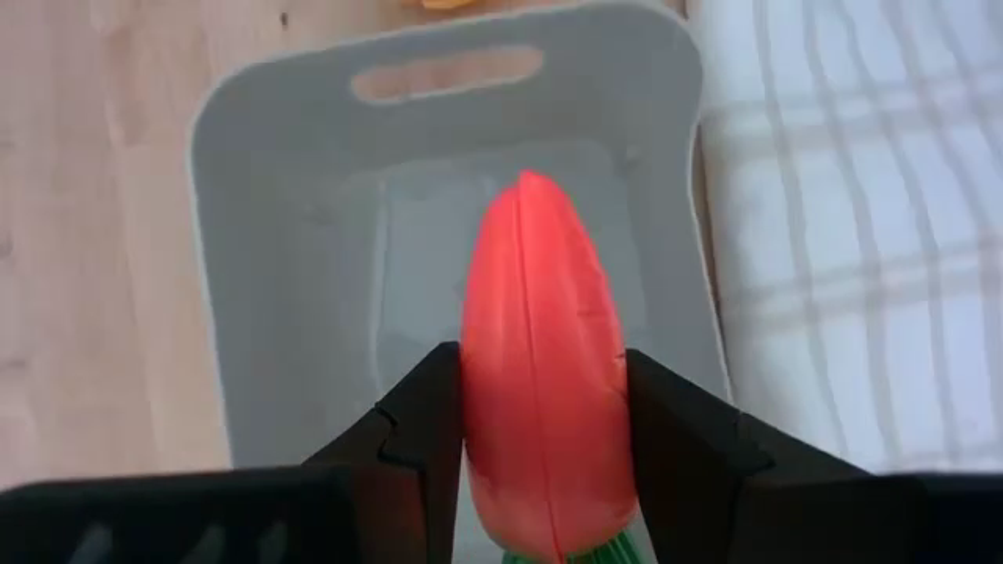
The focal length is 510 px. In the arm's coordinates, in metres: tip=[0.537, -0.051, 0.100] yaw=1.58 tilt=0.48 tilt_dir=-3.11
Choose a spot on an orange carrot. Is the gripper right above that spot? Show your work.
Orange carrot: pixel (539, 339)
Going straight down, the gripper lands at: (552, 375)
Error right in the image ≈ -0.003 m
Error up in the image ≈ 0.007 m
Image right, in the arm's axes = (cos(yaw), sin(yaw)) = (cos(1.58), sin(1.58)) = (-0.009, 1.000)
Image up, in the arm's axes = (-sin(yaw), cos(yaw)) = (-1.000, -0.009)
Move = error right × image right + error up × image up = -0.003 × (-0.009, 1.000) + 0.007 × (-1.000, -0.009) = (-0.007, -0.003) m
Target = tip + move = (0.537, -0.051) + (-0.007, -0.003) = (0.530, -0.054) m
Length of the move = √((-0.007)² + (-0.003)²) = 0.008 m
Lined up (within 0.02 m)? 0.008 < 0.02, so yes
